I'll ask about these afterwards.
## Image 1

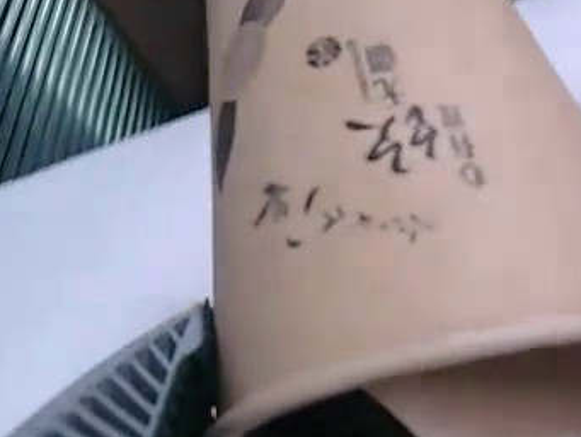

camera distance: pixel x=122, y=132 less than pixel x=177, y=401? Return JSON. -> {"answer": false}
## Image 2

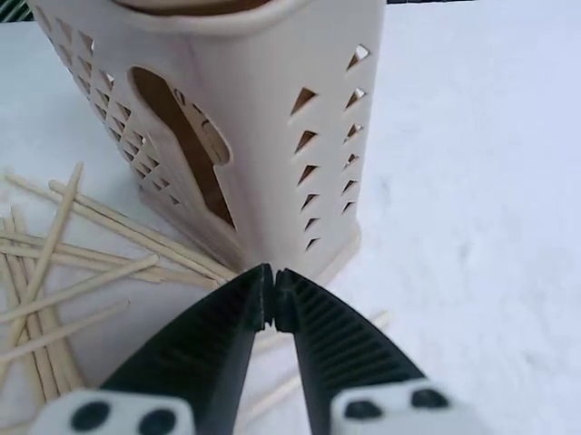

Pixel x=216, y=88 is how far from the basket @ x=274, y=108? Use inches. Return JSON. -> {"answer_in": 0.6}
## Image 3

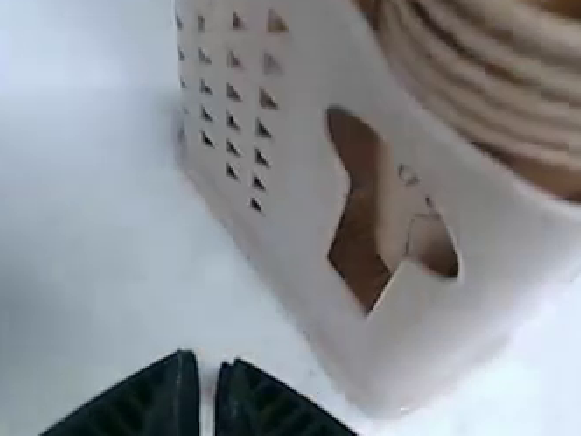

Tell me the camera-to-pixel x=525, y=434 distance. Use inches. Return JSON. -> {"answer_in": 11.0}
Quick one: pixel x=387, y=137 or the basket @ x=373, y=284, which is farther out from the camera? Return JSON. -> {"answer": "basket @ x=373, y=284"}
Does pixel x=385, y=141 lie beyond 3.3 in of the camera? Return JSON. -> {"answer": true}
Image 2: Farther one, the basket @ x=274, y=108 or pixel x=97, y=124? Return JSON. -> {"answer": "pixel x=97, y=124"}
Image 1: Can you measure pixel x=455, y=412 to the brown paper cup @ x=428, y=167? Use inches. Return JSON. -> {"answer_in": 2.6}
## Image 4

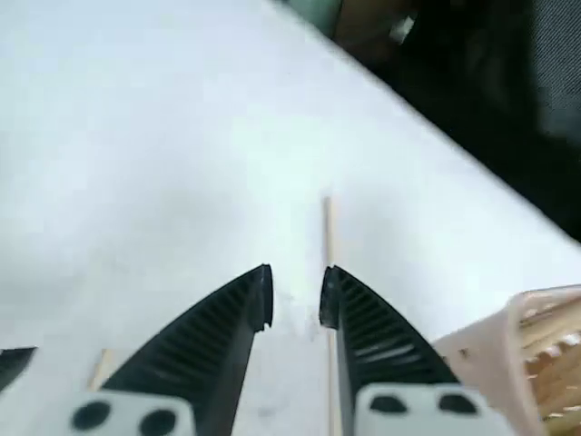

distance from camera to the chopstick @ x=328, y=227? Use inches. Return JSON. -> {"answer_in": 12.9}
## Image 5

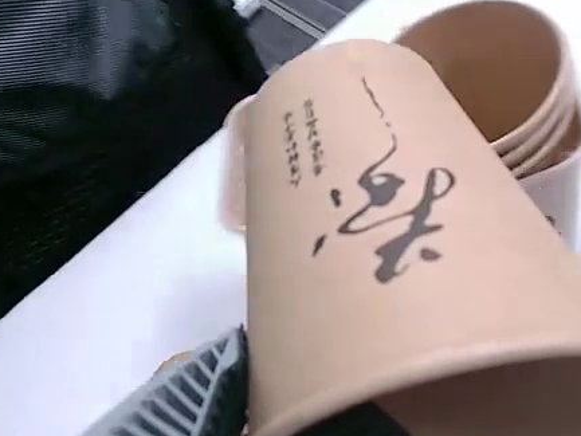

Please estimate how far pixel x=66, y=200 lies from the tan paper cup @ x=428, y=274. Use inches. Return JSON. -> {"answer_in": 28.8}
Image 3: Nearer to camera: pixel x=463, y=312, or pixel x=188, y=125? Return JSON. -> {"answer": "pixel x=463, y=312"}
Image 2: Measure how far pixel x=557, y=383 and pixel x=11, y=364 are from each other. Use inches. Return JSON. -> {"answer_in": 10.8}
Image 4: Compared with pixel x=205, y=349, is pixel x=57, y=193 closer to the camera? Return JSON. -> {"answer": false}
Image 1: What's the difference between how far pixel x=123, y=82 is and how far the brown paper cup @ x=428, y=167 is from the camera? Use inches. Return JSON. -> {"answer_in": 40.4}
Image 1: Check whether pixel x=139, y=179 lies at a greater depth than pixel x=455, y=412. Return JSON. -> {"answer": true}
